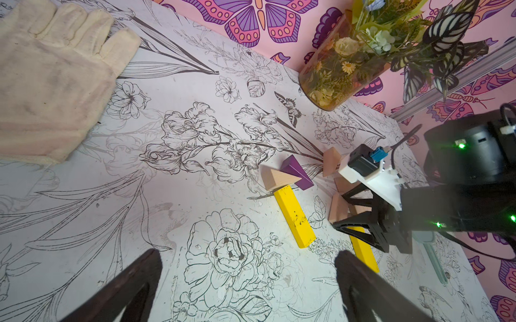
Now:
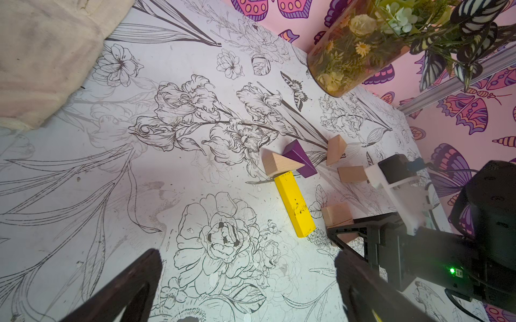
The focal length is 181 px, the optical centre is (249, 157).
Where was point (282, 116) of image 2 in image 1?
[278, 133]
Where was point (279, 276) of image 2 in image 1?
[283, 287]
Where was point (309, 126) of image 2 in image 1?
[304, 141]
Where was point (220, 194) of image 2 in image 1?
[224, 211]
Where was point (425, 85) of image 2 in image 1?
[408, 97]
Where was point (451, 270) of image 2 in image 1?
moved
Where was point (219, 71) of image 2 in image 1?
[218, 97]
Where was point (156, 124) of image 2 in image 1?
[164, 150]
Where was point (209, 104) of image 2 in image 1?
[210, 127]
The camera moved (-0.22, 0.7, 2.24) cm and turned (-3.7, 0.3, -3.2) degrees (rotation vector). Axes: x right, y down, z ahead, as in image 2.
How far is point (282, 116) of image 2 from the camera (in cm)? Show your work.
Match in image 1: (278, 133)
Lens distortion: small
With the camera's turn undone = (278, 133) rotated by (3.7, -0.3, 3.2) degrees = (279, 123)
Parallax in y = 123 − 116 = 7 px, too small to triangulate
Depth by eye ≈ 35.4 cm
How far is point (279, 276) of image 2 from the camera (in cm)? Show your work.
Match in image 1: (283, 287)
Lens distortion: small, but non-square pixels can throw off triangulation
Depth by eye ≈ 23.5 cm
